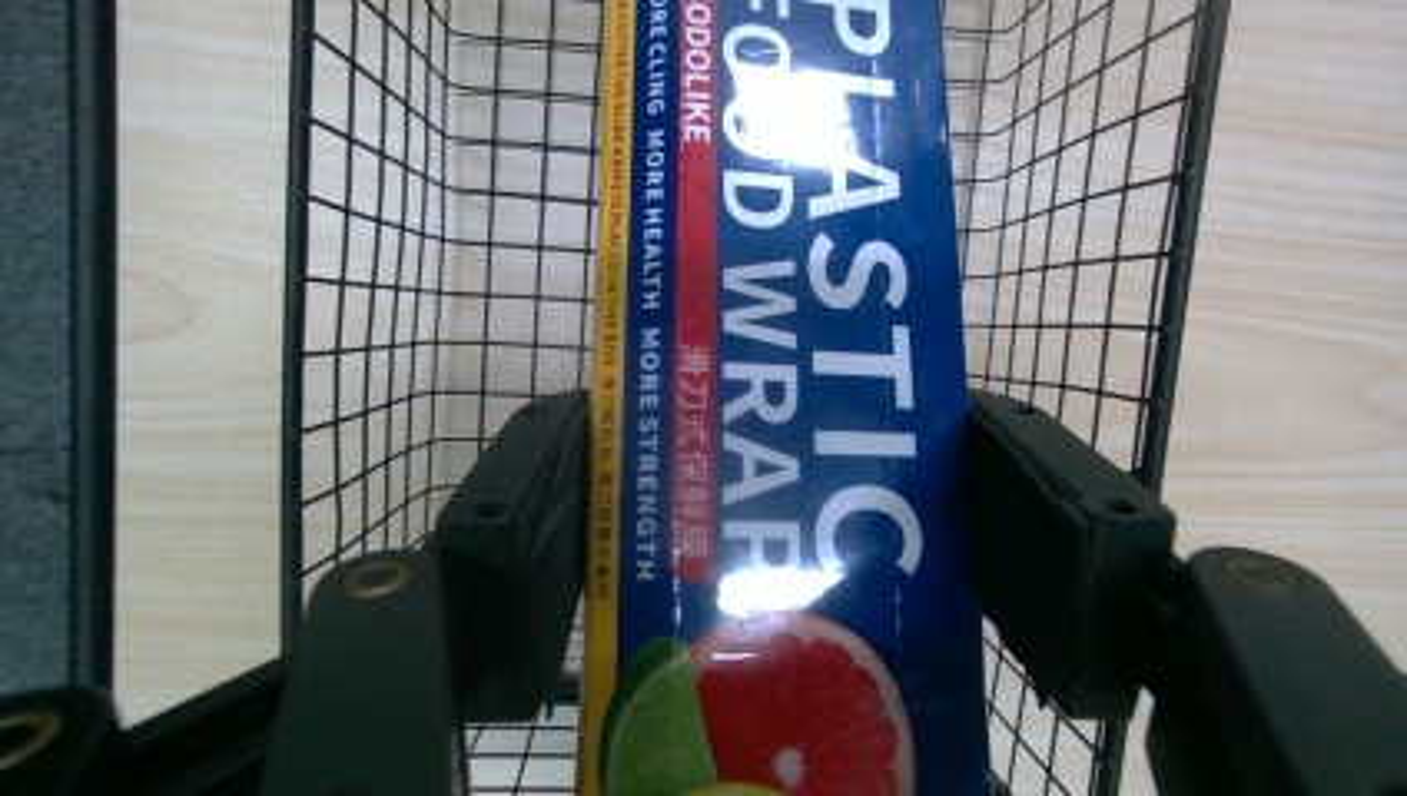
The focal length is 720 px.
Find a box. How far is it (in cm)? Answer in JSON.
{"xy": [784, 621], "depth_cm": 8.3}
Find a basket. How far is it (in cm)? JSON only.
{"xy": [443, 160], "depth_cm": 18.3}
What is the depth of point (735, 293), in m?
0.09
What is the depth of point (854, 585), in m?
0.09
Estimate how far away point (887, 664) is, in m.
0.08
